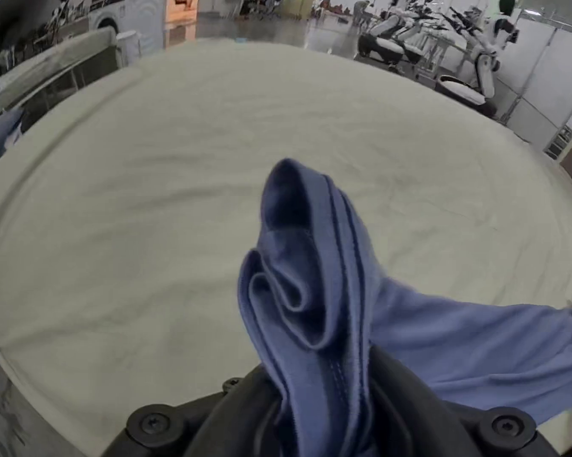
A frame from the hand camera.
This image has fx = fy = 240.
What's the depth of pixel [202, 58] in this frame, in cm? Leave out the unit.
60.6
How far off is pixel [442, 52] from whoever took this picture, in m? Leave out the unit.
2.659
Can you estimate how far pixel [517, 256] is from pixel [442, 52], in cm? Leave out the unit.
435.2
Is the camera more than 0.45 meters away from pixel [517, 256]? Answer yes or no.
No.
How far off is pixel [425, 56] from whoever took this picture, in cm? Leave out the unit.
322.6
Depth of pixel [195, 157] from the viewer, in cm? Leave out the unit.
29.3
